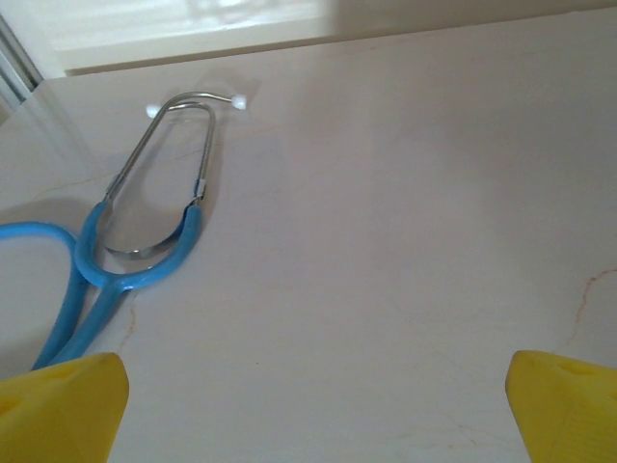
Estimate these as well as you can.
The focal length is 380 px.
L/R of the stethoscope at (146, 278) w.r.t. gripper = Left
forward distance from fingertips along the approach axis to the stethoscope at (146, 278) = 94 mm
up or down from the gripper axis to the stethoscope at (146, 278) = Down
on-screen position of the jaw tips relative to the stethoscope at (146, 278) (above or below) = Below
